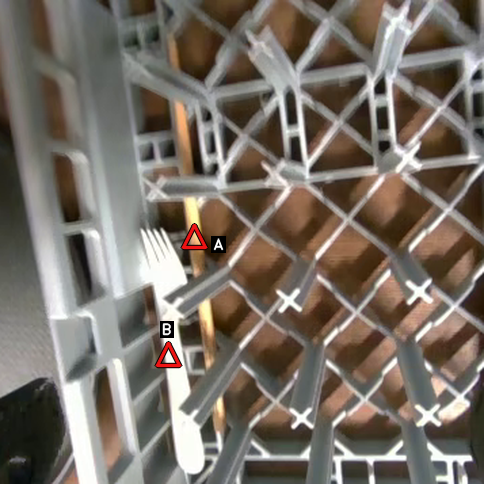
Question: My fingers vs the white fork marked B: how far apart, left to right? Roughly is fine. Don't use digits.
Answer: Six centimetres to the left

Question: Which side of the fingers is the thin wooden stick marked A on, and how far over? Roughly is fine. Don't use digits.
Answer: Four centimetres to the left

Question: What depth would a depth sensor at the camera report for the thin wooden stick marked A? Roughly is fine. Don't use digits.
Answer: Twenty-six centimetres

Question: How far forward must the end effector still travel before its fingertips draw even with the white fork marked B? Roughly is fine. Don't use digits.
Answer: Fourteen centimetres

